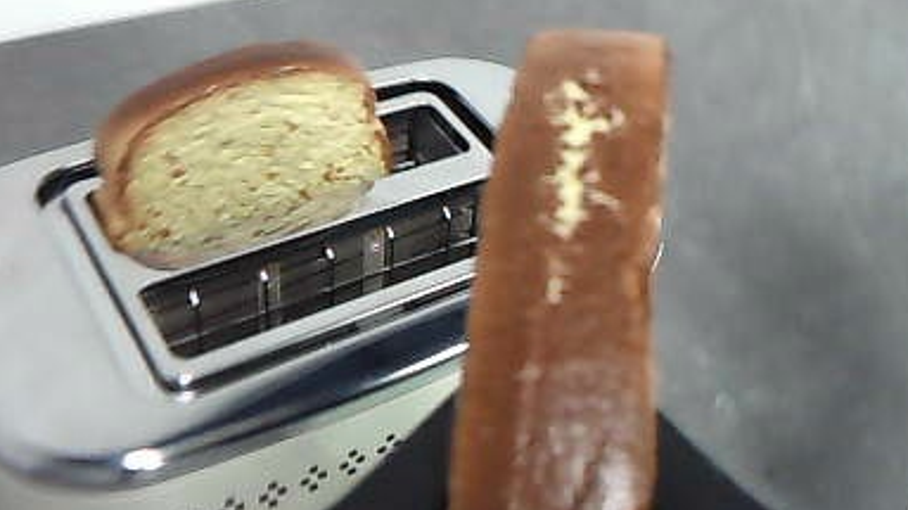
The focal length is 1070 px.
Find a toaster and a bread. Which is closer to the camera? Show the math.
Toaster: at (174, 394), depth ≈ 32.6 cm
Bread: at (560, 323), depth ≈ 9.0 cm
Depths: 9.0 < 32.6
Closer to the camera: bread
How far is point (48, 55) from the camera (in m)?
0.755
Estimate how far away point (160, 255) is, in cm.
37.4
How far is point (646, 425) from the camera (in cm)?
8.9
